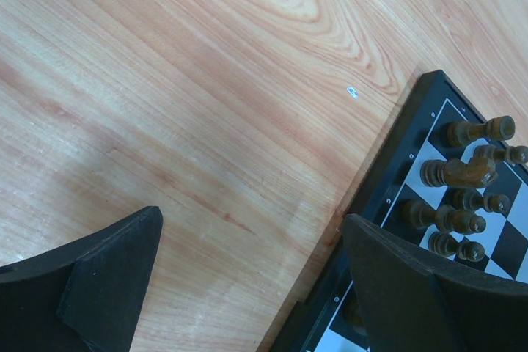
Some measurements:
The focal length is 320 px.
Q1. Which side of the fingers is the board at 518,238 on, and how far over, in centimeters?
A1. right: 19.3 cm

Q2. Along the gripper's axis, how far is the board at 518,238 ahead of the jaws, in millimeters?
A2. 35 mm

